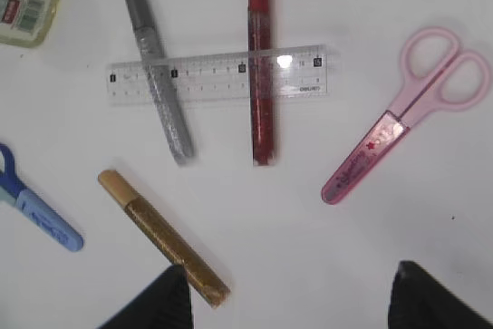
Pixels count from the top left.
If this shot were displayed unmirrored, unlike a selfie preview, is the silver glue pen near [164, 94] on the left or right of the pink scissors near [420, 97]?
Answer: left
Treating the image as a 2D array with row 0 at the bottom, is the pink scissors near [420, 97] in a lower-numbered row than the gold glue stick near [204, 280]?
Answer: no
Cropping in from just one edge, from which edge, bottom or top, would the silver glue pen near [164, 94] survive longer than the gold glue stick near [204, 280]?
Answer: bottom
Were the silver glue pen near [164, 94] exchanged with an item placed at the very middle of the picture, in which direction, left or right, would the item be carried?
Answer: left
If you number the objects in this photo along a horizontal line so that the pink scissors near [420, 97] gets a smaller number than the ruler near [212, 77], do you start counting from the left or right?
Answer: right
